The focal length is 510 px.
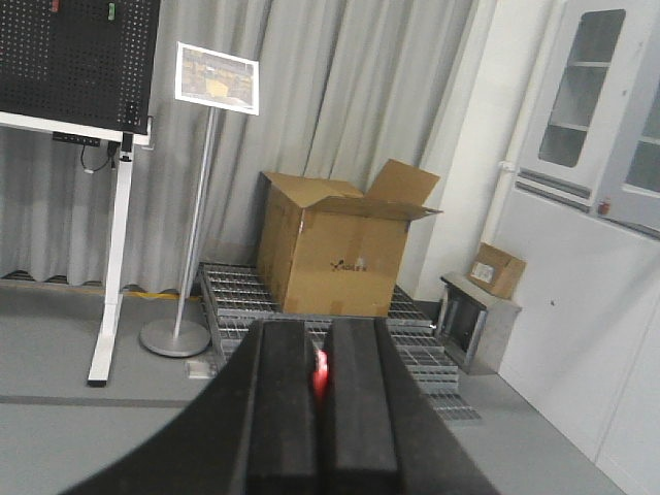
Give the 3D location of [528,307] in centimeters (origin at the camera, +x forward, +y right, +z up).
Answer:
(230.6, 94.2, -37.1)

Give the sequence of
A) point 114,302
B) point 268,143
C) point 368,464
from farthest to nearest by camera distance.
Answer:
point 268,143
point 114,302
point 368,464

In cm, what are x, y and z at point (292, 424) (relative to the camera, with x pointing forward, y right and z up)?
(8.3, -0.4, -3.3)

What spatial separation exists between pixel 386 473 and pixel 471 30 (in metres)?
2.680

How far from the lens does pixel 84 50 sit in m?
1.445

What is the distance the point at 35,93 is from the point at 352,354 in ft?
5.289

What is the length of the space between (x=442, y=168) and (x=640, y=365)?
1245 mm

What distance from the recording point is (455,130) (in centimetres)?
257.7

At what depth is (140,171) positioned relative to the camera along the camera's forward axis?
7.334 ft

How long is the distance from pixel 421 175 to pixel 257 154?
2.588ft

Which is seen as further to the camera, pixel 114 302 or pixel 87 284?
pixel 87 284

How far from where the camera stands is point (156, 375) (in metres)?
1.806

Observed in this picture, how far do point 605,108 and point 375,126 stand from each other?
0.993 metres

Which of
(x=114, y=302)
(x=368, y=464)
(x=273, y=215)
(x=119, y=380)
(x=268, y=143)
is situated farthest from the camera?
(x=268, y=143)

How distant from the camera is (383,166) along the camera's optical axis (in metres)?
2.547

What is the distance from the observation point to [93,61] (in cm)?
146.2

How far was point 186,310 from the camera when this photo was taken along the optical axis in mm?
2282

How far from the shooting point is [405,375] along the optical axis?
9.5 cm

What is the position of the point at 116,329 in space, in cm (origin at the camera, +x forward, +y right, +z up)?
(195.4, -77.6, -39.8)

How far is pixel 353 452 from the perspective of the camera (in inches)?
2.94

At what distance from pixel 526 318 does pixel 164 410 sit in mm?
1586

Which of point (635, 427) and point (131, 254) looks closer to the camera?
point (635, 427)

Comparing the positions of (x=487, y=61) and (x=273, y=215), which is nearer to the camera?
(x=273, y=215)
